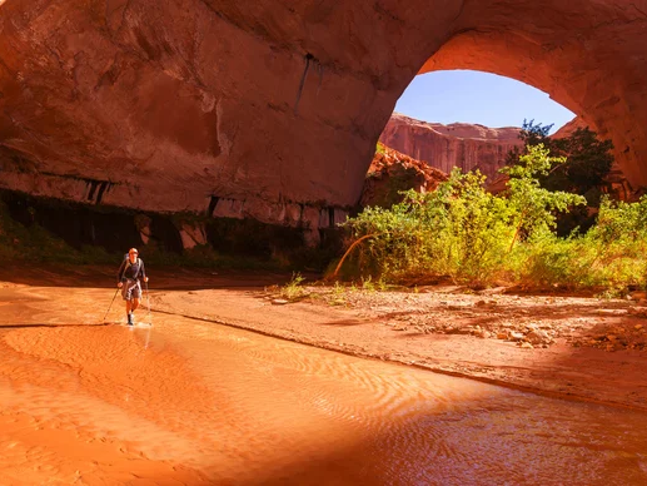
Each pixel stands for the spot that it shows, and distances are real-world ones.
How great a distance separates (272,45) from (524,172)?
35.3 feet

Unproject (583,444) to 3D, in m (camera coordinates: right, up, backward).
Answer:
(1.48, -1.14, -2.63)

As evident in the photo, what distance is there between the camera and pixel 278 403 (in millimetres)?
3327

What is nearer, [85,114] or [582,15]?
[85,114]

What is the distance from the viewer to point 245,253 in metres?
18.6

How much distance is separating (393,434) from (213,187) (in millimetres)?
15905

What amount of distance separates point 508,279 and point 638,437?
7260 mm

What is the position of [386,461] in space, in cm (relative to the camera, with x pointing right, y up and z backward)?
(32, -113, -243)

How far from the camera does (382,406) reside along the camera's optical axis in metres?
3.35

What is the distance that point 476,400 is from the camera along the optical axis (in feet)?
11.4

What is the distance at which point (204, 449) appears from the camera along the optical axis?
2.50 metres

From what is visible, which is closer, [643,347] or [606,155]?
[643,347]

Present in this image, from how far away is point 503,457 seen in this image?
2.48 m

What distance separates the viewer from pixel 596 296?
7.42m

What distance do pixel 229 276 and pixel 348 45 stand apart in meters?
10.3

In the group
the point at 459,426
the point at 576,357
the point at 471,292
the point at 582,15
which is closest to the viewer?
the point at 459,426

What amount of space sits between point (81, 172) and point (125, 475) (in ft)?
50.0

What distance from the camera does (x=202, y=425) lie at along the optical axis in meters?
2.85

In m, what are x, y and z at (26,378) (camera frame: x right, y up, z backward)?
(-2.27, -1.04, -3.70)

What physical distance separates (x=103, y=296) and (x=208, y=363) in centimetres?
665

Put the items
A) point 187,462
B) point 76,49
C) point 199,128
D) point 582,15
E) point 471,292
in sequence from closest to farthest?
point 187,462, point 471,292, point 76,49, point 199,128, point 582,15

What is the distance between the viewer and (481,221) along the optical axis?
1043 centimetres

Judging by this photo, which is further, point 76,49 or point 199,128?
point 199,128
